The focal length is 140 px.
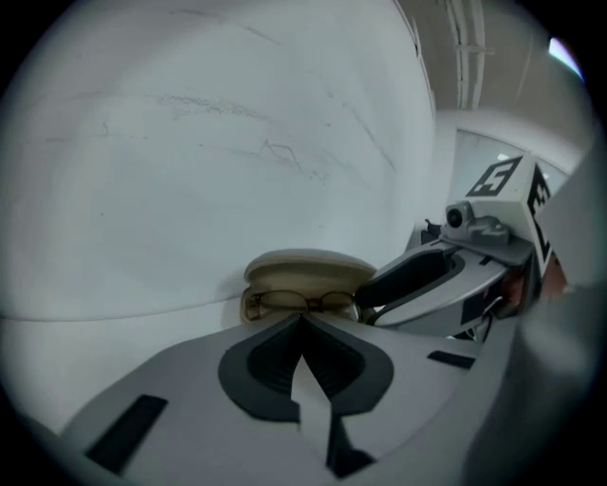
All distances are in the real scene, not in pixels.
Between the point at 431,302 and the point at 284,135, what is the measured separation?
198 mm

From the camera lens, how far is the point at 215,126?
0.301ft

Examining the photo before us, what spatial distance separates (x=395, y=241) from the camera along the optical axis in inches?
31.01

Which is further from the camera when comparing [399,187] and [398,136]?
[399,187]

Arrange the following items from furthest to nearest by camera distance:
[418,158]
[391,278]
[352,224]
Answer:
[418,158], [352,224], [391,278]

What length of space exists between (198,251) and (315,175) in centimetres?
17.2

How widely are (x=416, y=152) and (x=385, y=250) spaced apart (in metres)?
0.56

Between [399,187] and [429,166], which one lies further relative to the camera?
[429,166]

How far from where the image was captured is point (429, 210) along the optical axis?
1299mm

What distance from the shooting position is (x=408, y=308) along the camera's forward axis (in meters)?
0.07

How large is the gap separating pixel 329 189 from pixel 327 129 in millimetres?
90

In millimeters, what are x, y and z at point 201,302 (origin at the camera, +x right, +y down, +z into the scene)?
(-120, 71, 140)

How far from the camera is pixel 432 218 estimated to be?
1.29 metres

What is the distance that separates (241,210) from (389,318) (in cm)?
15.7

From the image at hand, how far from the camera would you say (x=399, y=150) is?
0.38 meters

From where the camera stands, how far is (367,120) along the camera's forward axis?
0.22 meters

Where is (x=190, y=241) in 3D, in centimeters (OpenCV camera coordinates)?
(-10.7, 0.0, 11.4)

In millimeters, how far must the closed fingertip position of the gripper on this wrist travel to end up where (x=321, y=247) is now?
161

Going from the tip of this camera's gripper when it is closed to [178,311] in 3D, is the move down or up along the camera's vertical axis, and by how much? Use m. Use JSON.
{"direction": "down", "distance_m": 0.024}

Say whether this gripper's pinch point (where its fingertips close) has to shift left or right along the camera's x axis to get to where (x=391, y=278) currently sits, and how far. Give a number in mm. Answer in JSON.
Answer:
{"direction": "right", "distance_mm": 76}

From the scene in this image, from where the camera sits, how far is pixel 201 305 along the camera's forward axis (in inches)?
5.55

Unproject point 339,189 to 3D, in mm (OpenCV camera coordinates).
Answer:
(61, -91, 236)

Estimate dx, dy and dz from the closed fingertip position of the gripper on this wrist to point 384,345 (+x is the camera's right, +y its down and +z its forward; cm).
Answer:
(3.0, -0.5, -5.7)

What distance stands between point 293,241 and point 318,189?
3.38 inches

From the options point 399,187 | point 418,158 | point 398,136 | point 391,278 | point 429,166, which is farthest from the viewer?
point 429,166

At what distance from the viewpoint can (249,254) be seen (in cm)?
16.7

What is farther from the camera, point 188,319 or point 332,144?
point 332,144
